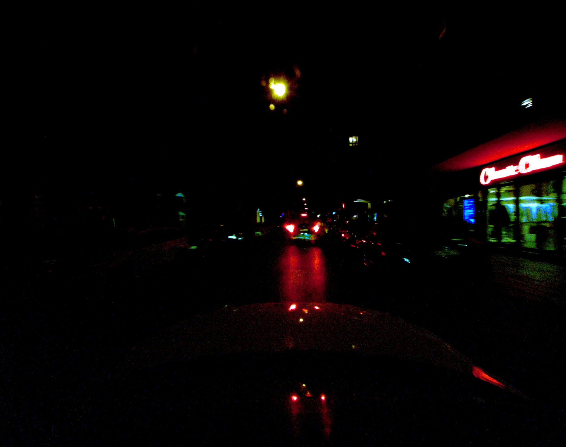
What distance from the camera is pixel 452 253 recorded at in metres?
4.08

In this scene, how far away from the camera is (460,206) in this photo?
10.4 metres

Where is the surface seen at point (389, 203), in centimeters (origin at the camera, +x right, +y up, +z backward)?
(904, 164, -1875)

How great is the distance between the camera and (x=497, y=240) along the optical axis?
8472 mm

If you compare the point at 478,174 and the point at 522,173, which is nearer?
the point at 522,173

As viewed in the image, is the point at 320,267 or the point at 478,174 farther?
the point at 478,174

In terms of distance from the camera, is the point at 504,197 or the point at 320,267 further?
the point at 504,197

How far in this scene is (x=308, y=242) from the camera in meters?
13.5

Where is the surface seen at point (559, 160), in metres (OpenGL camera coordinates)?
(7.51, 1.67, -5.82)

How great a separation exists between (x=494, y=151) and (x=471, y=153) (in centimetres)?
58

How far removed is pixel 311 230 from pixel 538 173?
948 centimetres

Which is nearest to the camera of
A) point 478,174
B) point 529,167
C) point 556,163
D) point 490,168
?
point 556,163

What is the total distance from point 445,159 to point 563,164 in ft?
9.45

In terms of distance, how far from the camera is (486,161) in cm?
822

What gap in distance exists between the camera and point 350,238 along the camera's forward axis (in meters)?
8.93

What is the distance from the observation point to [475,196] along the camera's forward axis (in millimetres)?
8917

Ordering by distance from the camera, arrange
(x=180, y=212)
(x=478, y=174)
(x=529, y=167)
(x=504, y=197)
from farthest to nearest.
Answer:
(x=180, y=212) → (x=504, y=197) → (x=478, y=174) → (x=529, y=167)

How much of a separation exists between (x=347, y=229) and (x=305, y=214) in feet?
16.1

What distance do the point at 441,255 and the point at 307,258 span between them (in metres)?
4.96

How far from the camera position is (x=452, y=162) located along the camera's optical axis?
8.50 m

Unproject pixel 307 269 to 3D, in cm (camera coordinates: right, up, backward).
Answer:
(65, -146, -672)

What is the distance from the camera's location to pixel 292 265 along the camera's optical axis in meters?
7.11

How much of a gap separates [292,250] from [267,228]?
45.2 ft
